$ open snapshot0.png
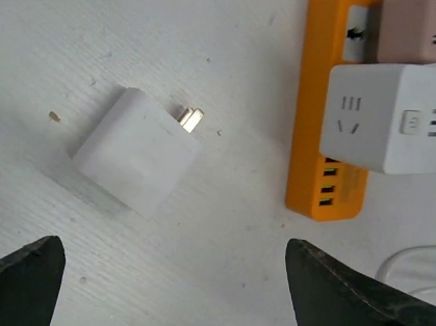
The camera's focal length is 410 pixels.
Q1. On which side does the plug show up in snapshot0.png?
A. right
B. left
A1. B

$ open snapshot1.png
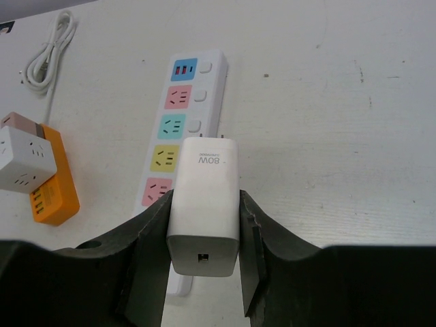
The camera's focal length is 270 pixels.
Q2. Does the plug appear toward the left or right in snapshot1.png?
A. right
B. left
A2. B

